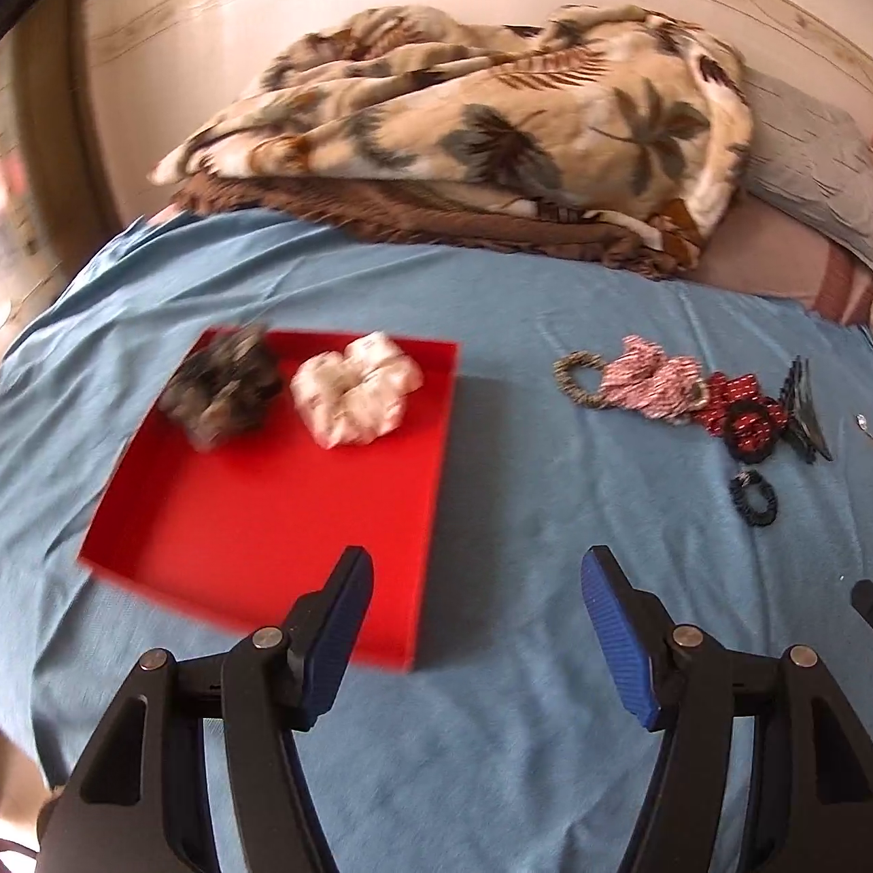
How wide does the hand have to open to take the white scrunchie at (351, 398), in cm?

Roughly 9.1 centimetres.

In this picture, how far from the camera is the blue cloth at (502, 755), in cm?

About 17.6 centimetres from the camera.

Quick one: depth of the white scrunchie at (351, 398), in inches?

11.0 inches from the camera.

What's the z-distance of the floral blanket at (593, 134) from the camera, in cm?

Around 36.3 centimetres.

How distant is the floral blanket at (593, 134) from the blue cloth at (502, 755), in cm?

The distance is about 55.8 centimetres.

